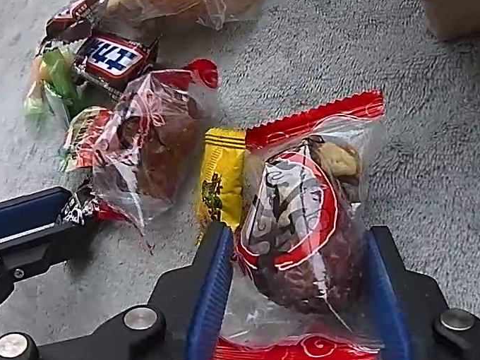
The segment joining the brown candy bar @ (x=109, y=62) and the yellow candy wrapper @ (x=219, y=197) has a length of 106 millimeters.
